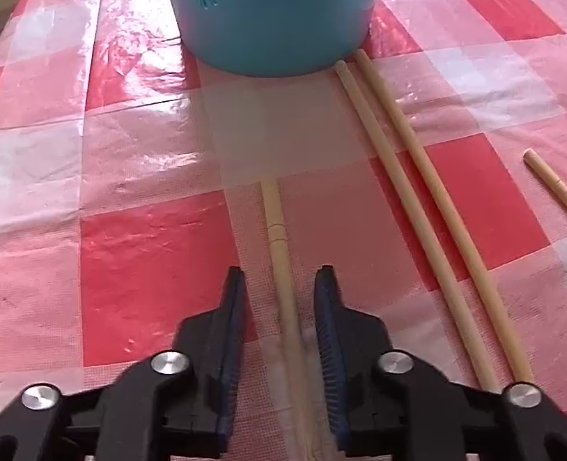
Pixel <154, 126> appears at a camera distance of 17 centimetres.
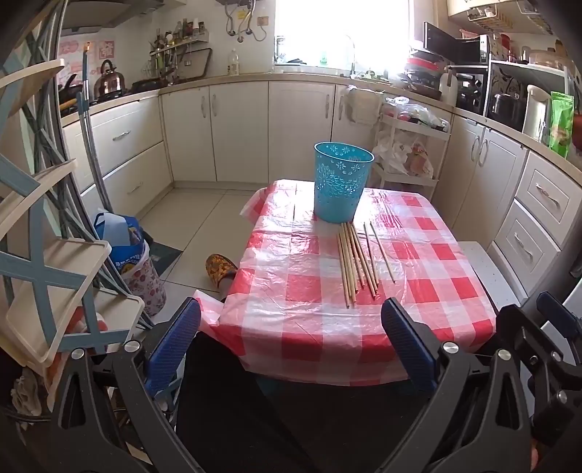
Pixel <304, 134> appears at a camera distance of 121 centimetres.
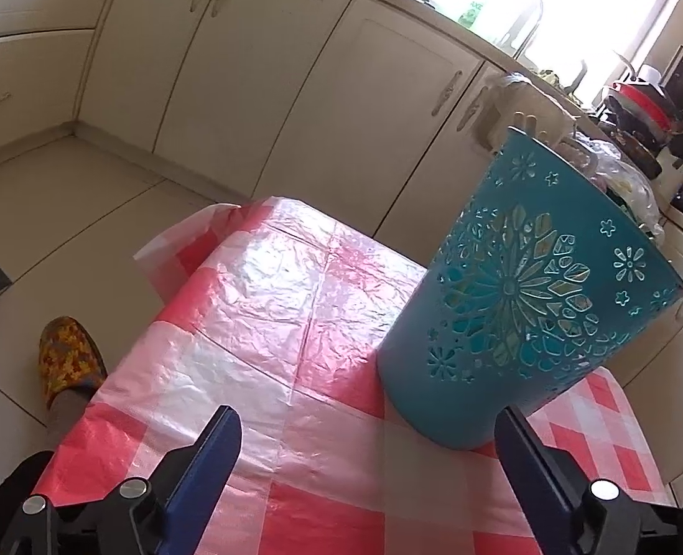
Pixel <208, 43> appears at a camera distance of 88 centimetres.
